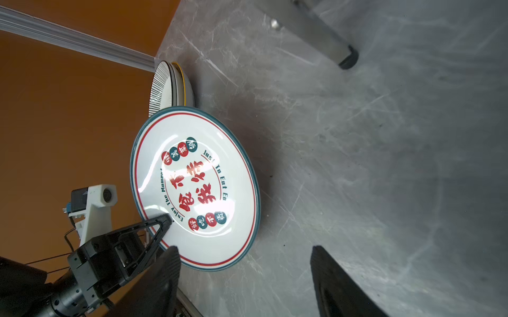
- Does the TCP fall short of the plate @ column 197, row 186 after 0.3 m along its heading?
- No
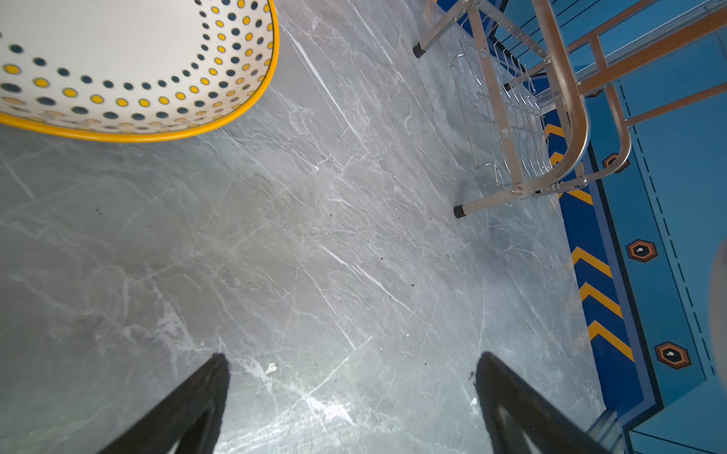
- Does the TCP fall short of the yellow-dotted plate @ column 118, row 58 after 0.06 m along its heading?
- Yes
